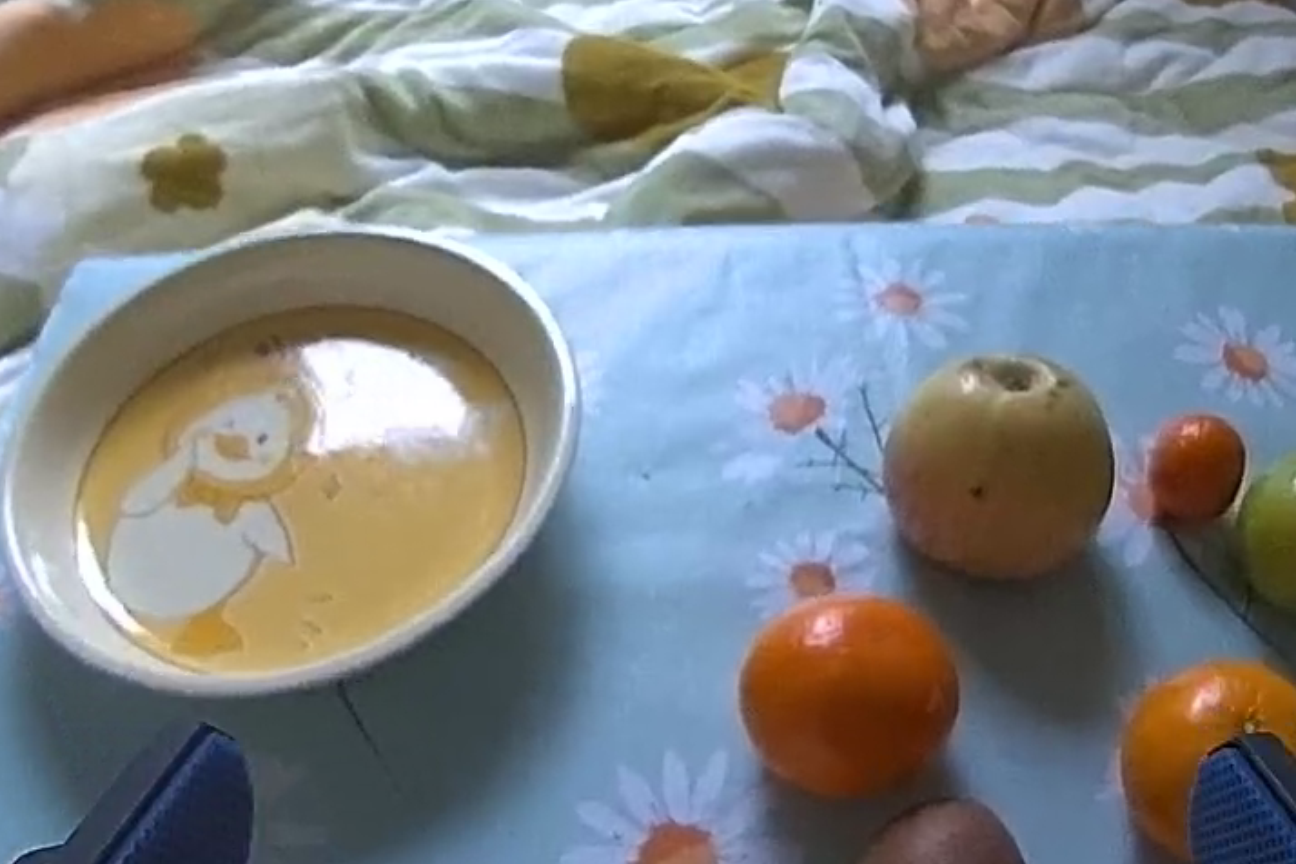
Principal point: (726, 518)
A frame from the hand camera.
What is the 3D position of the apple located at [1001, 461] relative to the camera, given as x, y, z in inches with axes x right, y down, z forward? (3.1, 0.5, 12.5)
